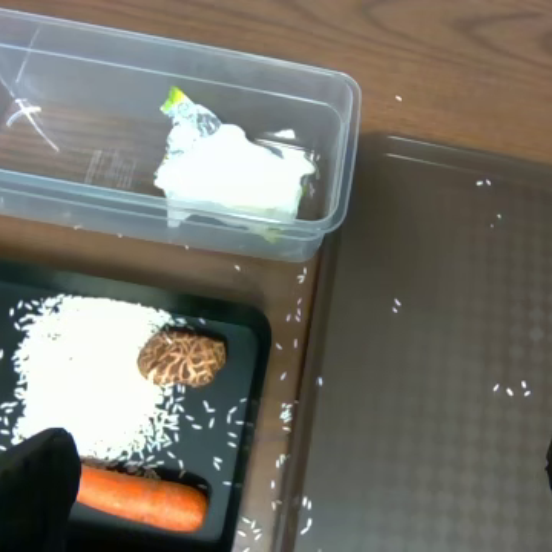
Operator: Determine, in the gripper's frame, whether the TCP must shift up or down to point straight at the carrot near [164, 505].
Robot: down
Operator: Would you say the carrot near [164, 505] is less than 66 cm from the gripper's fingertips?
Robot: yep
